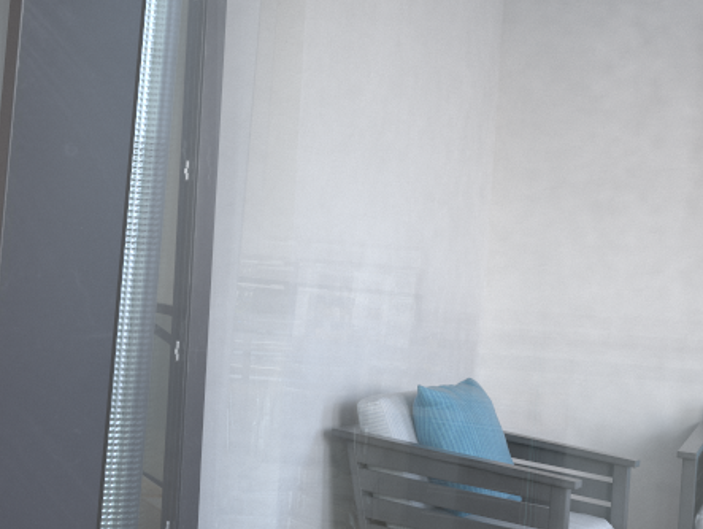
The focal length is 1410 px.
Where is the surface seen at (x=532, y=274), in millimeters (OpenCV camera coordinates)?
(93, 5, 723)

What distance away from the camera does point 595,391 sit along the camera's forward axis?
2.18ft

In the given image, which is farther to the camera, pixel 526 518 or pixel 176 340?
pixel 176 340

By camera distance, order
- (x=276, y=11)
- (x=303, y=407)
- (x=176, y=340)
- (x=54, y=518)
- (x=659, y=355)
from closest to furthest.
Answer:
(x=659, y=355)
(x=303, y=407)
(x=276, y=11)
(x=176, y=340)
(x=54, y=518)

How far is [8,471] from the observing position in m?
1.36

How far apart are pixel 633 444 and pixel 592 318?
67 millimetres

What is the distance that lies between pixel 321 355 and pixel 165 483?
34 centimetres

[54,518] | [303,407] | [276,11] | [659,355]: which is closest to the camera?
[659,355]

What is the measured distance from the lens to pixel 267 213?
107 centimetres

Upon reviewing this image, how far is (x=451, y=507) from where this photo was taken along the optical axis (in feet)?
2.55

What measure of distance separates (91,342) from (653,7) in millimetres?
869

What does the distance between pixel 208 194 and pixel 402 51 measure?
0.36 m

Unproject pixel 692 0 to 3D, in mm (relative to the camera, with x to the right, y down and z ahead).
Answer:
(150, -116, 623)

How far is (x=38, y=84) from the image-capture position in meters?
1.37

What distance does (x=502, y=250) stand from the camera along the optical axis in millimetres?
752

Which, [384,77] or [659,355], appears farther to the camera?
[384,77]

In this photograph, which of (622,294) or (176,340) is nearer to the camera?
(622,294)

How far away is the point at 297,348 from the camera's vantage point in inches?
39.1

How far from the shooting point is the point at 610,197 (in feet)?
2.19

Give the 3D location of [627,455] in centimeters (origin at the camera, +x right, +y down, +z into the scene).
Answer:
(12, 9, 64)

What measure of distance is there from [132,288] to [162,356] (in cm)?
13

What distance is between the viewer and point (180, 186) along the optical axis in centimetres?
127

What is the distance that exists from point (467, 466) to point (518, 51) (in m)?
0.23
